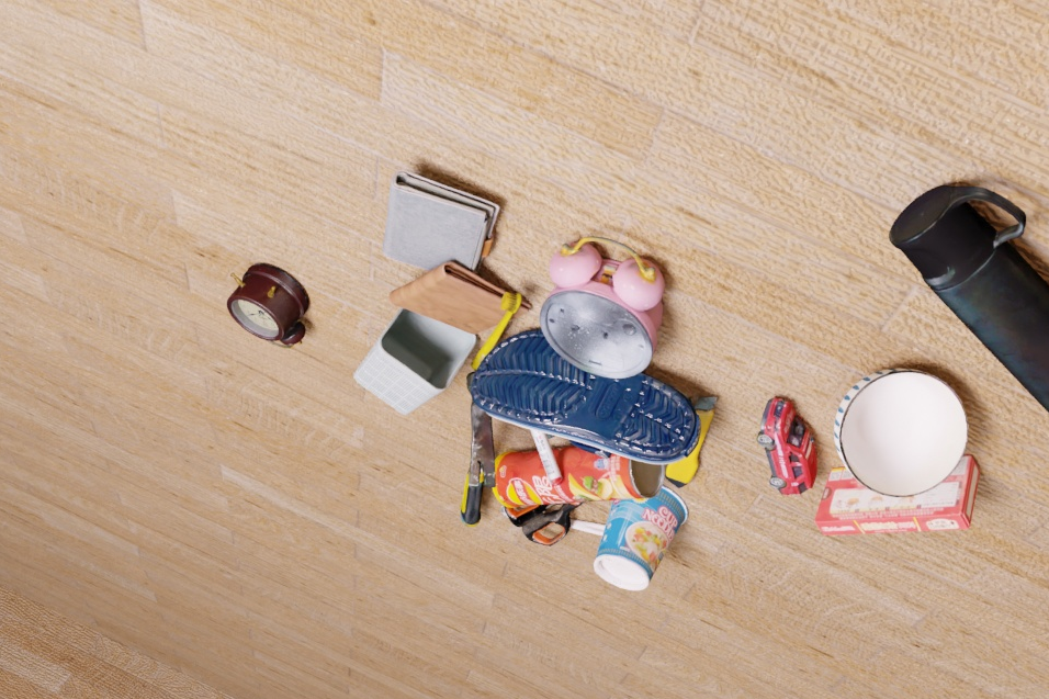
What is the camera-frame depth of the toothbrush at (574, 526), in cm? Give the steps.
Edge pixels: (502, 514), (605, 530)
Physical span parallel to the image plane ≈ 14.0 cm
Span in the image = √((605 − 502)² + (530 − 514)²) = 104 px
Focal length ≈ 1010 px
Depth = focal length × physical span / span in the image = 1010 × 14.0 / 104 = 136.0 cm
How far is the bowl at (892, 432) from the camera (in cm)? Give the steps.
Edge pixels: (833, 432), (968, 432)
Physical span parallel to the image plane ≈ 12.4 cm
Span in the image = 968 − 833 = 135 px
Depth = focal length × physical span / span in the image = 1010 × 12.4 / 135 = 92.8 cm
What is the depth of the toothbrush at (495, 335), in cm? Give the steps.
Edge pixels: (513, 291), (478, 368)
Physical span parallel to the image plane ≈ 9.1 cm
Span in the image = √((513 − 478)² + (368 − 291)²) = 85 px
Depth = focal length × physical span / span in the image = 1010 × 9.1 / 85 = 108.1 cm
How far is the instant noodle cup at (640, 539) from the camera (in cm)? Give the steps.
Edge pixels: (664, 486), (607, 582)
Physical span parallel to the image plane ≈ 13.6 cm
Span in the image = √((664 − 607)² + (582 − 486)²) = 112 px
Depth = focal length × physical span / span in the image = 1010 × 13.6 / 112 = 122.6 cm
